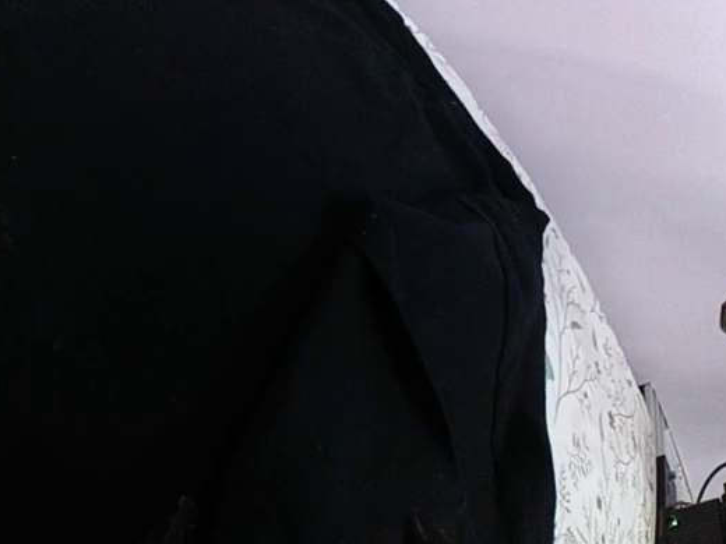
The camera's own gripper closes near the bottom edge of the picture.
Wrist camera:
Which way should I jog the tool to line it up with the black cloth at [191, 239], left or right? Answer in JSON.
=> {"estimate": "left"}
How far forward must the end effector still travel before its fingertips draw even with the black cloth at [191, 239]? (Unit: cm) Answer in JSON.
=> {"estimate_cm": 6.3}
